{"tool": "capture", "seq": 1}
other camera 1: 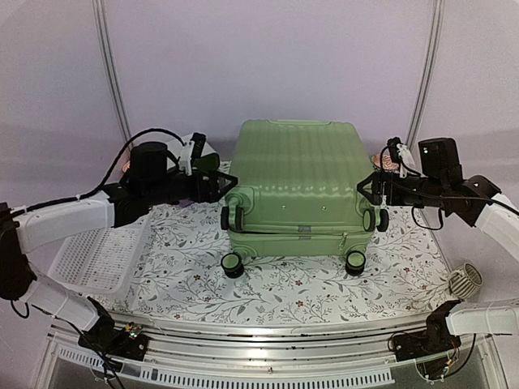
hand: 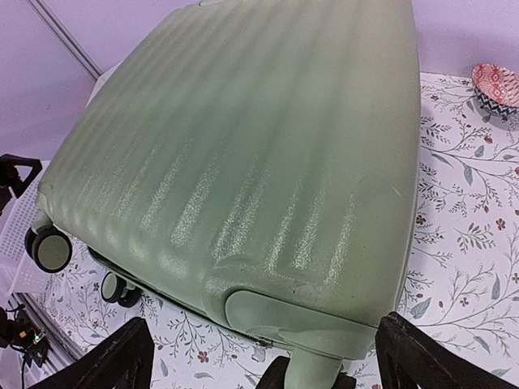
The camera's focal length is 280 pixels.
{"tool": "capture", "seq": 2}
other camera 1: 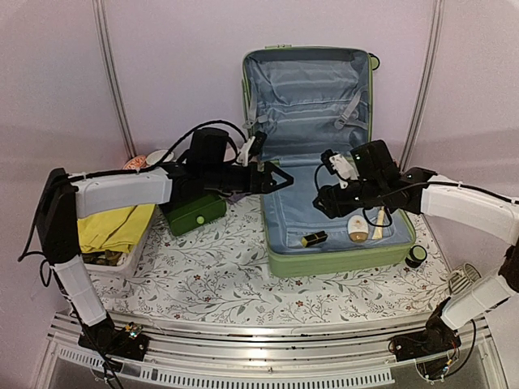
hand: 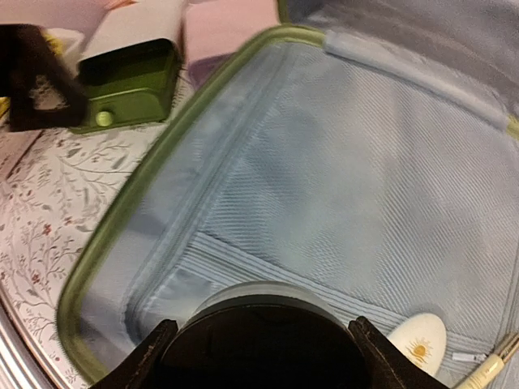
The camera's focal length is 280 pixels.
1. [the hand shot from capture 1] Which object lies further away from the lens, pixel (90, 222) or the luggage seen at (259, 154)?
pixel (90, 222)
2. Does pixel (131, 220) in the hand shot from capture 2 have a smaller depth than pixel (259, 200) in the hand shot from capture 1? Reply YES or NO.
NO
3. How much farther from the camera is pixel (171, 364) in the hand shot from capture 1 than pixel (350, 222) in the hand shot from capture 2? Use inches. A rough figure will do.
4
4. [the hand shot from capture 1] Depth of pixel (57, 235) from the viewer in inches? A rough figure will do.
11
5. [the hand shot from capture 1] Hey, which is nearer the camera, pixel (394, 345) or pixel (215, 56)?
pixel (394, 345)
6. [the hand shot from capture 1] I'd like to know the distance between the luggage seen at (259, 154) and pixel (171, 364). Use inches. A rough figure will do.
14
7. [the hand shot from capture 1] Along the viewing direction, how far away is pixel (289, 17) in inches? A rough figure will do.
9
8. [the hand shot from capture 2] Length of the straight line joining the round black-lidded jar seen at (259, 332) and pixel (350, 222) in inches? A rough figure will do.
8
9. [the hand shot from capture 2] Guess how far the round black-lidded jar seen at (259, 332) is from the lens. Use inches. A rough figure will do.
3
